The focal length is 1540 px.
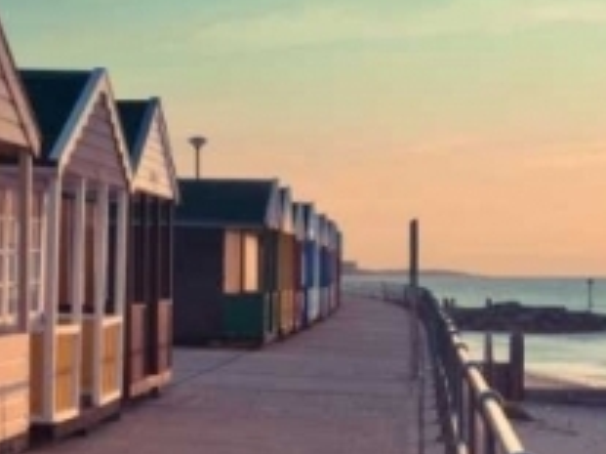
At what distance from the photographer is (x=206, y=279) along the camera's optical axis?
28.7 meters

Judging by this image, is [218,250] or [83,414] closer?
[83,414]

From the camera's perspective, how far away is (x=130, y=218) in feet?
55.7

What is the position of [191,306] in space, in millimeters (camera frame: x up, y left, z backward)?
(-1489, 2101, -28907)

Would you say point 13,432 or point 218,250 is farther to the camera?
point 218,250

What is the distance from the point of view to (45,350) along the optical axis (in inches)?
493

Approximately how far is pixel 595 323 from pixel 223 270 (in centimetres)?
5136

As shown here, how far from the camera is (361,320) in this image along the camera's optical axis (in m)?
44.9

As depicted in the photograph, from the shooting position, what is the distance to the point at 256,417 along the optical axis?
15.7 meters

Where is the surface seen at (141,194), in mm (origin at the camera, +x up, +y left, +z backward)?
(352, 1771, -16852)

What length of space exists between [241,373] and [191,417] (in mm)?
6475

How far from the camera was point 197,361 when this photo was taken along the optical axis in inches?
954

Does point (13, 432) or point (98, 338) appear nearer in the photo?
point (13, 432)

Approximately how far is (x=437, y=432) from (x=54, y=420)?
12.9 ft

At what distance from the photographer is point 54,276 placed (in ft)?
41.1

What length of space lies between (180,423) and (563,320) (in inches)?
2455

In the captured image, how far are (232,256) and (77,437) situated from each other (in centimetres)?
1587

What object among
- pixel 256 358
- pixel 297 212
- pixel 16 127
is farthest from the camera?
pixel 297 212

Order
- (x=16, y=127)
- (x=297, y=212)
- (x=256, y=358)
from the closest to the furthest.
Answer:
(x=16, y=127), (x=256, y=358), (x=297, y=212)

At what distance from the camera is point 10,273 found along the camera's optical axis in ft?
47.7

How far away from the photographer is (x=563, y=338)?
68.3m

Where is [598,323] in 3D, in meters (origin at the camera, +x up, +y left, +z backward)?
(-4.88, -14.89, -78.09)

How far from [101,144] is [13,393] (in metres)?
3.47
